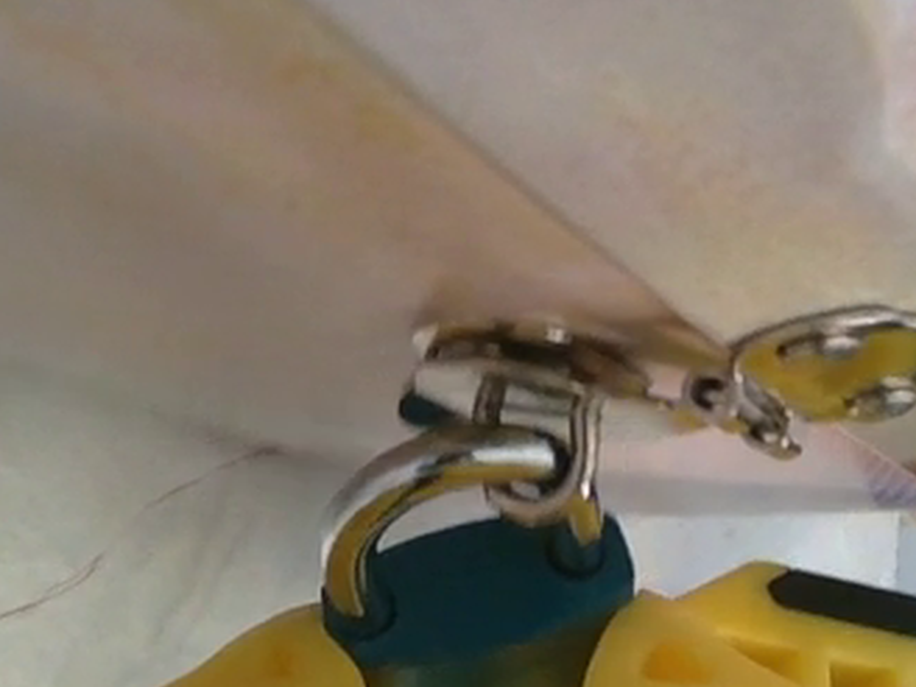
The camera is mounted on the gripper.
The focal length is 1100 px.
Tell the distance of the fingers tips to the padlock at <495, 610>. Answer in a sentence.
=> Distance is 1.3 cm.
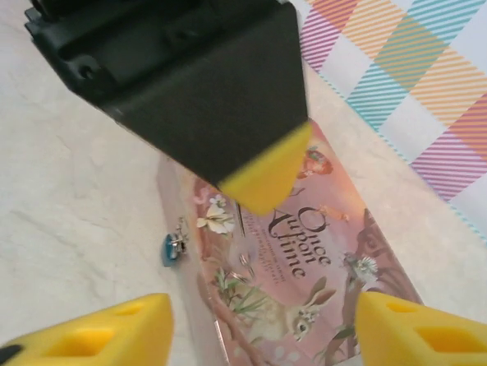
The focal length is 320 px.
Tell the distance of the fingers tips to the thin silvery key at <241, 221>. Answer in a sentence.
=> Distance is 16.6 cm.
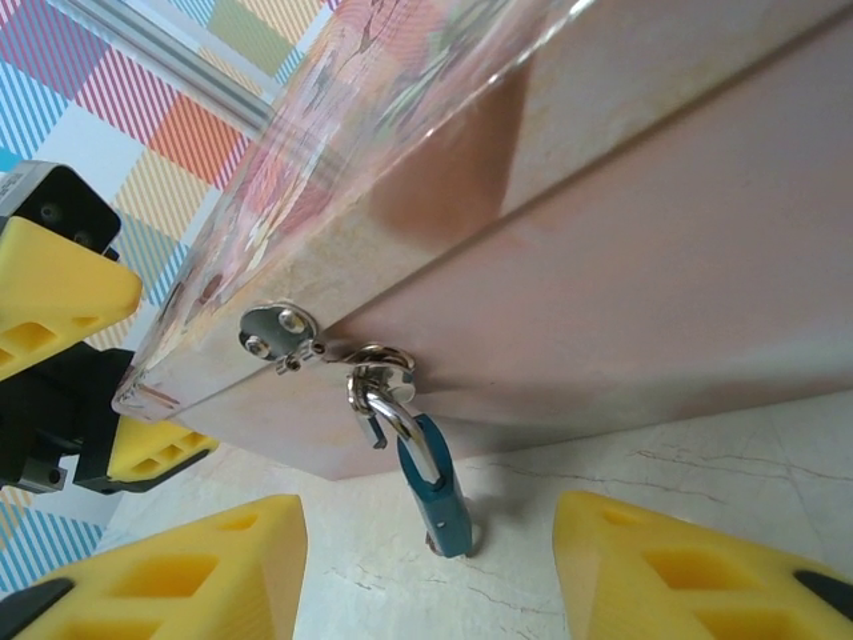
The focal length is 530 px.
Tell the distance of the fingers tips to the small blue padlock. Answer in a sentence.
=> Distance is 2.5 cm.
